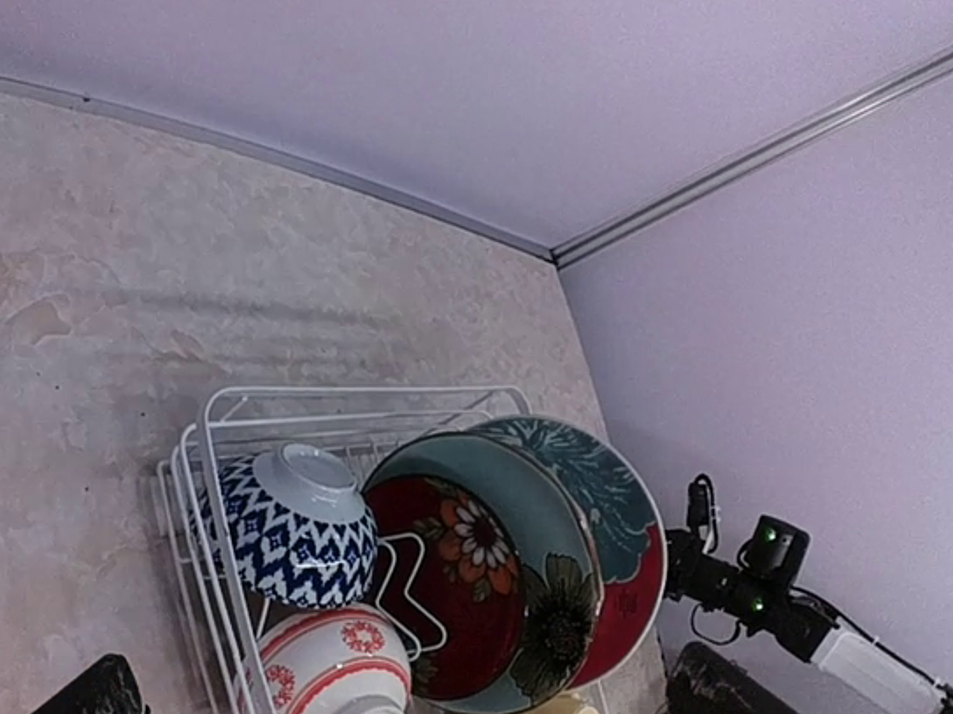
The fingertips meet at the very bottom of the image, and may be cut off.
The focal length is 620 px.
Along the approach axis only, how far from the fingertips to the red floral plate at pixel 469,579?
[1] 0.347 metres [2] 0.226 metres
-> [2]
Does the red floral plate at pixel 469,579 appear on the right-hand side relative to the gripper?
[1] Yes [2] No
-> [1]
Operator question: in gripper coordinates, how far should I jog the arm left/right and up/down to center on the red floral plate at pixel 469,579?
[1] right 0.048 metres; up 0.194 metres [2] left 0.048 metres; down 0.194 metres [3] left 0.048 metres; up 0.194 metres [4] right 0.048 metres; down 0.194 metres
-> [4]
